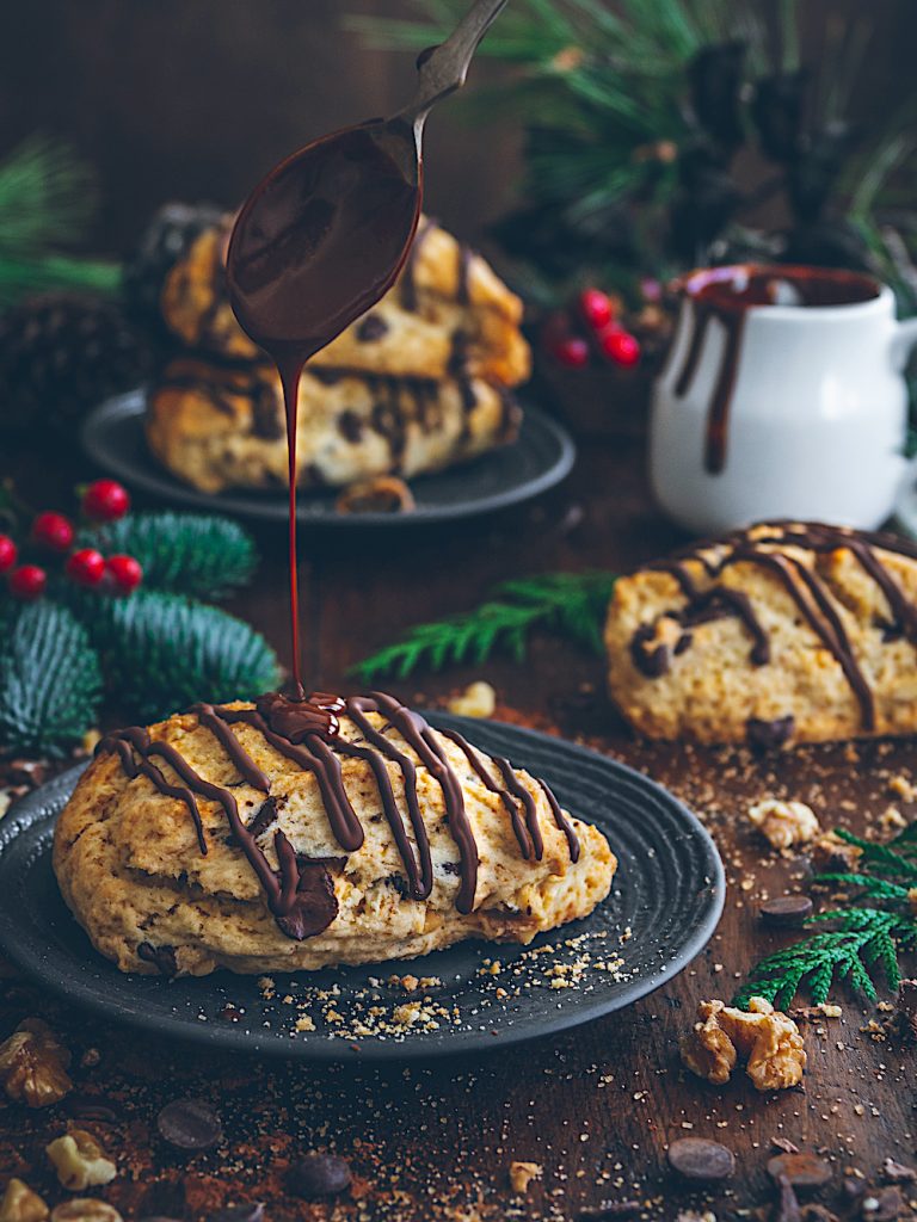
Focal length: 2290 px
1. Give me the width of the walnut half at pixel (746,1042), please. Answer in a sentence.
It's about 2.5 cm across.
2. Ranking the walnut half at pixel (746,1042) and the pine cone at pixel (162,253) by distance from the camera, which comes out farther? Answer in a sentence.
I'd go with the pine cone.
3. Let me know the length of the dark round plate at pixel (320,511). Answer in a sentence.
My estimate is 14.4 cm.
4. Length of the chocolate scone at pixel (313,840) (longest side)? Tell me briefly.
Estimated 11.8 cm.
